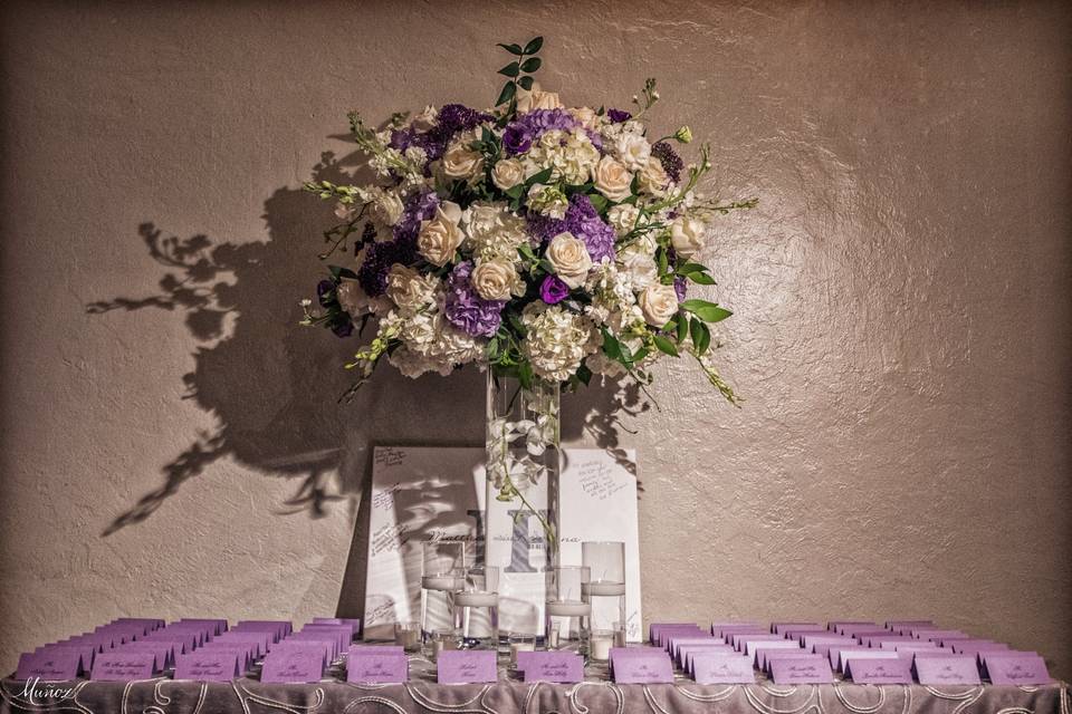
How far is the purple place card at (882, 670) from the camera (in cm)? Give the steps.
Edges: (846, 671), (910, 670)
Physical size ~ 9.2 cm
Size in the image = sqrt((910 - 846)**2 + (671 - 670)**2) = 64 px
Focal length ~ 990 px
Depth = focal length * physical size / size in the image = 990 * 9.2 / 64 = 142.3 cm
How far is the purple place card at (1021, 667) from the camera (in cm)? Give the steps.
Edges: (985, 669), (1047, 667)
Physical size ~ 9.0 cm
Size in the image = sqrt((1047 - 985)**2 + (669 - 667)**2) = 62 px
Depth = focal length * physical size / size in the image = 990 * 9.0 / 62 = 143.7 cm
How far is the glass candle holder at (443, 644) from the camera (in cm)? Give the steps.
Edges: (429, 640), (462, 640)
Physical size ~ 5.1 cm
Size in the image = 462 - 429 = 33 px
Depth = focal length * physical size / size in the image = 990 * 5.1 / 33 = 153.0 cm
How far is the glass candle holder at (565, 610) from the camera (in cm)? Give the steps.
Edges: (569, 565), (565, 649)
Physical size ~ 12.9 cm
Size in the image = sqrt((569 - 565)**2 + (649 - 565)**2) = 84 px
Depth = focal length * physical size / size in the image = 990 * 12.9 / 84 = 152.0 cm
